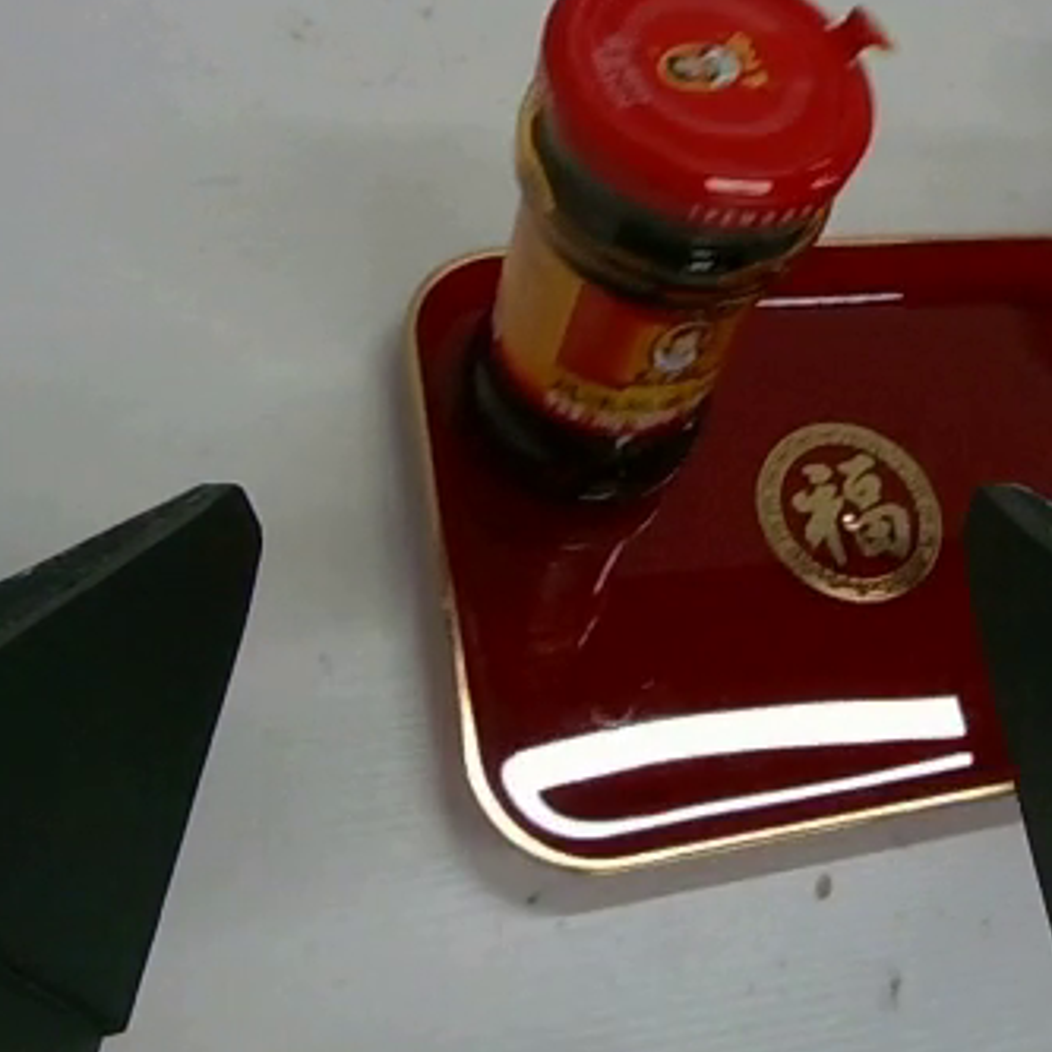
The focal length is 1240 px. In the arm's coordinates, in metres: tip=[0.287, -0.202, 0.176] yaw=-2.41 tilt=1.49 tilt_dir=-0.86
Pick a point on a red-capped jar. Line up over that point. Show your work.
Red-capped jar: at (699, 105)
Going straight down, the gripper lands at: (433, 844)
Error right in the image ≈ 0.020 m
Error up in the image ≈ 0.097 m
Image right, in the arm's axes = (cos(yaw), sin(yaw)) = (cos(-2.41), sin(-2.41)) = (-0.744, -0.668)
Image up, in the arm's axes = (-sin(yaw), cos(yaw)) = (0.668, -0.744)
Move = error right · image right + error up · image up = 0.020 · (-0.744, -0.668) + 0.097 · (0.668, -0.744) = (0.050, -0.086) m
Goal = tip + move = (0.287, -0.202) + (0.050, -0.086) = (0.337, -0.288) m
Distance to move = √(0.050² + (-0.086)²) = 0.099 m
Lined up before the move (within 0.02 m)? 0.099 ≥ 0.02, so no
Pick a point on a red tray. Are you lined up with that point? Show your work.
Red tray: at (690, 683)
Going straight down, the gripper lands at: (433, 844)
Error right in the image ≈ 0.060 m
Error up in the image ≈ 0.041 m
Image right, in the arm's axes = (cos(yaw), sin(yaw)) = (cos(-2.41), sin(-2.41)) = (-0.744, -0.668)
Image up, in the arm's axes = (-sin(yaw), cos(yaw)) = (0.668, -0.744)
Move = error right · image right + error up · image up = 0.060 · (-0.744, -0.668) + 0.041 · (0.668, -0.744) = (-0.017, -0.071) m
Goal = tip + move = (0.287, -0.202) + (-0.017, -0.071) = (0.270, -0.273) m
Distance to move = √((-0.017)² + (-0.071)²) = 0.073 m
Lined up (within 0.02 m)? 0.073 ≥ 0.02, so no
